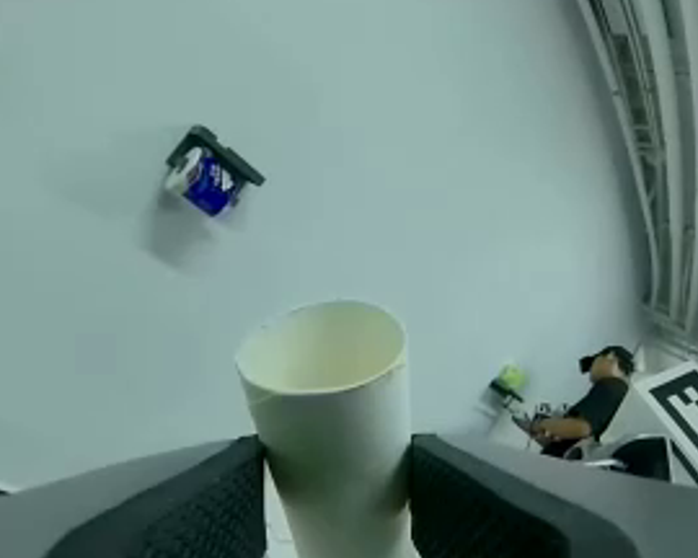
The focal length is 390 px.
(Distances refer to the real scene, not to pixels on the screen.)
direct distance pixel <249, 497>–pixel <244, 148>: 84 centimetres.
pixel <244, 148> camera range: 82 centimetres.
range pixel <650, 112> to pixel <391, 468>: 242 centimetres.
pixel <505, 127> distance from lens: 131 centimetres.
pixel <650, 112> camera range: 168 centimetres.
